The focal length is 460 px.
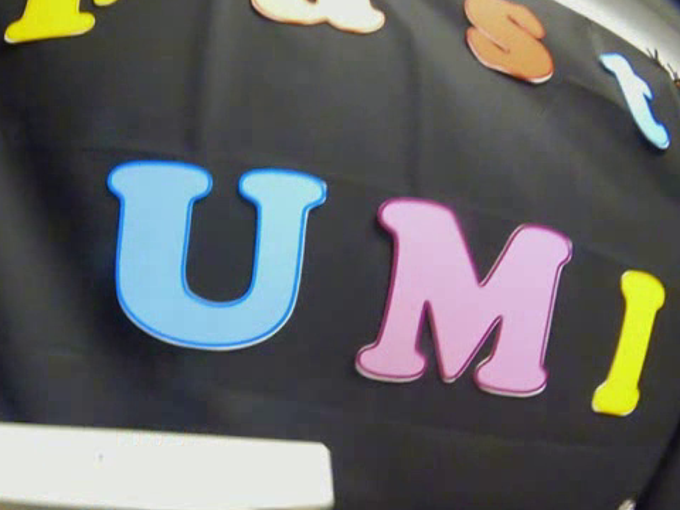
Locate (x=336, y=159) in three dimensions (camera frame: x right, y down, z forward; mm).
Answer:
(5, -165, 698)

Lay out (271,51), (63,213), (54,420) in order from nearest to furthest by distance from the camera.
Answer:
(54,420) → (63,213) → (271,51)

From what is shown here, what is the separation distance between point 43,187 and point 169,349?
37.5 centimetres

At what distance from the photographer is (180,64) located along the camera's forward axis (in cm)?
68.1

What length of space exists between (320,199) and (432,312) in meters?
0.255

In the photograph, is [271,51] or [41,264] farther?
[271,51]

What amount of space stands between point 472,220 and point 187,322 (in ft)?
1.616

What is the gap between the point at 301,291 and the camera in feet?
2.203

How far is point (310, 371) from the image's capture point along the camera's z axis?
0.665m

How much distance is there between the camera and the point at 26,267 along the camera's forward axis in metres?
0.589

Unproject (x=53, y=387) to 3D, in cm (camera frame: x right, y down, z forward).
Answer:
(-43.6, 23.4, 56.7)

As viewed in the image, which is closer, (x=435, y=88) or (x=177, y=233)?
(x=177, y=233)

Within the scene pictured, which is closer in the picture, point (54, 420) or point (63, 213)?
point (54, 420)

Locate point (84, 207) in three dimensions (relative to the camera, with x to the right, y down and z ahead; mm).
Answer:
(-392, -97, 630)

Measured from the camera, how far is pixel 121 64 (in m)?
0.666

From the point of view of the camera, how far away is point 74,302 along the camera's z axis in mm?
610

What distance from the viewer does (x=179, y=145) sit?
0.665m

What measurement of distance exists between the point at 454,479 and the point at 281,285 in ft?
1.584

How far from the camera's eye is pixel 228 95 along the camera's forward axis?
68.3cm

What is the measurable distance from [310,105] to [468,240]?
0.334 meters

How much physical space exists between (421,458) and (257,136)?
62.8 centimetres

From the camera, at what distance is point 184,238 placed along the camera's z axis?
0.650 meters

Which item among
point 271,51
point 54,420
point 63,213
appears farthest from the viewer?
point 271,51
